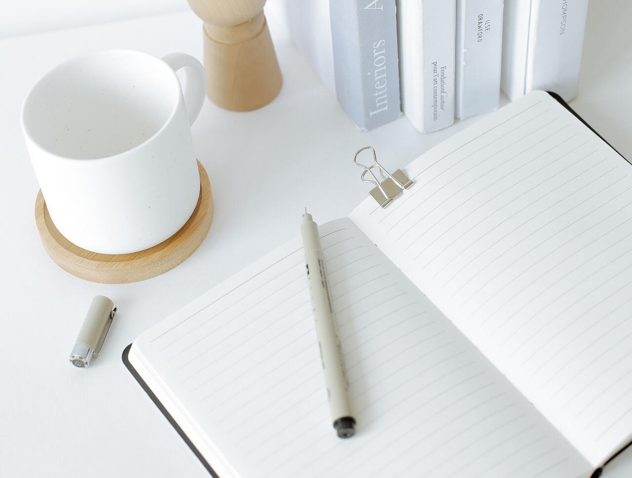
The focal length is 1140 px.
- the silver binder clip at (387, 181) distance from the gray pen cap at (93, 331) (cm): 16.7
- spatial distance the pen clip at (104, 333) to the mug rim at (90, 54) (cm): 14.4
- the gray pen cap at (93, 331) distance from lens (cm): 57.8
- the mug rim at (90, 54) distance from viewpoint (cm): 59.0
